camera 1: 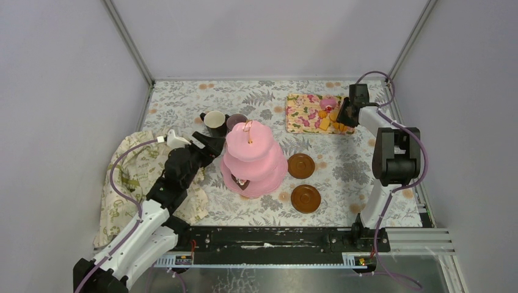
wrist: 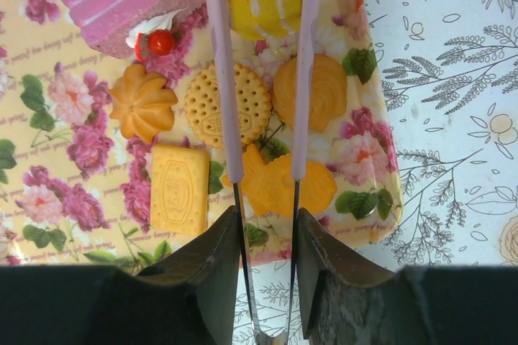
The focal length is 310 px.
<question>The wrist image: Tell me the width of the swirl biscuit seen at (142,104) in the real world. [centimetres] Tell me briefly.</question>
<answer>I'd put it at 3.4 centimetres.</answer>
